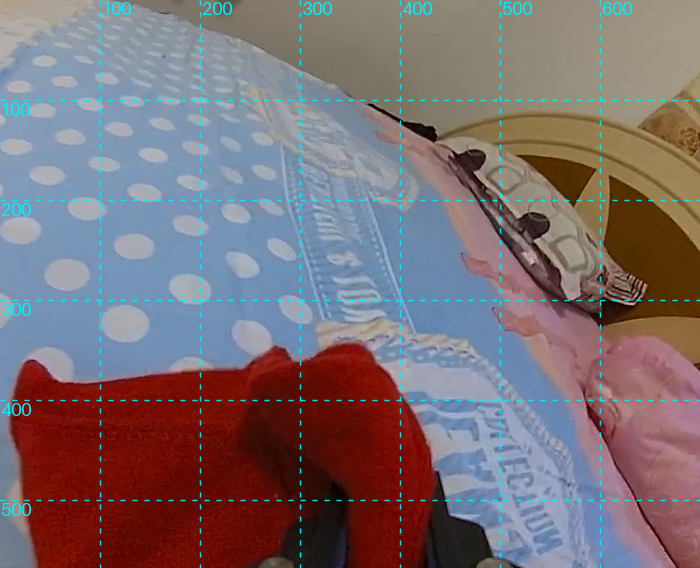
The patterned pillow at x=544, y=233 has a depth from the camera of 78.8 centimetres.
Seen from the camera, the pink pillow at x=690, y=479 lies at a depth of 39.9 centimetres.
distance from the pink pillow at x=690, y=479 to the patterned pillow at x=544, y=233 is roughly 51.7 centimetres
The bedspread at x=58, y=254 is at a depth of 21.8 centimetres.
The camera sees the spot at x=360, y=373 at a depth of 10.3 centimetres.
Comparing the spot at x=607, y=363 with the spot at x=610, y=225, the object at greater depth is the spot at x=610, y=225.
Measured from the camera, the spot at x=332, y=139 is 61.8 centimetres away.
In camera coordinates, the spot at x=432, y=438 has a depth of 29.1 centimetres.
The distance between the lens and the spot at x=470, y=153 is 97.5 centimetres.
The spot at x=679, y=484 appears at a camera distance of 40.1 centimetres.
